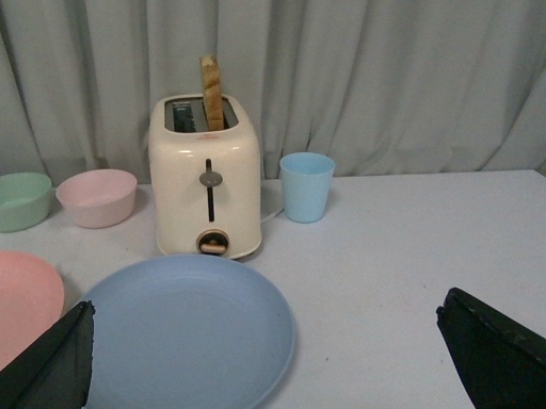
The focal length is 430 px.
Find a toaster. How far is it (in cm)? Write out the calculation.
Pixel: (205, 170)
Endpoints: (150, 176), (260, 176)
Apparent size = 260 - 150 = 110 px
Physical size ≈ 12.7 cm
Distance = focal length × physical size / apparent size = 430 × 12.7 / 110 = 49.6 cm
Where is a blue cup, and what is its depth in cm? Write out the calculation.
Pixel: (299, 208)
Endpoints: (307, 152), (307, 222)
Apparent size = 222 - 152 = 70 px
Physical size ≈ 10.5 cm
Distance = focal length × physical size / apparent size = 430 × 10.5 / 70 = 64.5 cm
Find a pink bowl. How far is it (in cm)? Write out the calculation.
Pixel: (83, 197)
Endpoints: (58, 198), (133, 198)
Apparent size = 133 - 58 = 75 px
Physical size ≈ 11.2 cm
Distance = focal length × physical size / apparent size = 430 × 11.2 / 75 = 64.2 cm
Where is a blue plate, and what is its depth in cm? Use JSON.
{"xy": [195, 336], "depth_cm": 43.1}
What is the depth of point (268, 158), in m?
0.701
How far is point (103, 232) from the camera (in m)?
0.609
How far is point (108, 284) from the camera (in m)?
0.473
